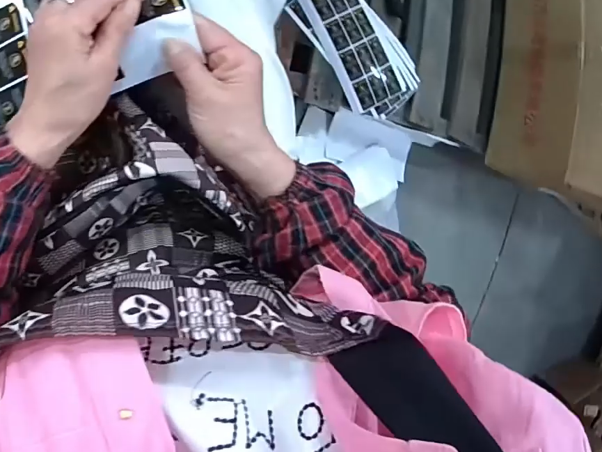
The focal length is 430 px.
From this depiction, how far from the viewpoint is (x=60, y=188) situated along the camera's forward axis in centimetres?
30.0

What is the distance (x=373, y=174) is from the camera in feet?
2.941

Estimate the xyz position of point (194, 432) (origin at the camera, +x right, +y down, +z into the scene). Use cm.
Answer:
(-3.8, 8.2, 15.4)

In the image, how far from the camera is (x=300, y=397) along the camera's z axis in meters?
0.185

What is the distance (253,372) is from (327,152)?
700 mm

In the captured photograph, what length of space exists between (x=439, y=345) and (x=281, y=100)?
0.258m

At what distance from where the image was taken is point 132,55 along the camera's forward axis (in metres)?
0.263

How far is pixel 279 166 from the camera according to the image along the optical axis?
0.292m

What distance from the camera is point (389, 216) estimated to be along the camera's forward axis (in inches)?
37.84

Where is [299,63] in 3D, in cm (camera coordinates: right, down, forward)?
(1.0, -27.3, 69.9)

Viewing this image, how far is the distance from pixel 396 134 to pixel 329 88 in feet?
0.818

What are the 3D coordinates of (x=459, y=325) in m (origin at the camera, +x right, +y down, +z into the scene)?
(0.093, 0.053, 0.228)

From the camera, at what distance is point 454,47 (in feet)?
2.731

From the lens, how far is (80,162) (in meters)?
0.313

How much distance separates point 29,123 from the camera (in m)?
0.208
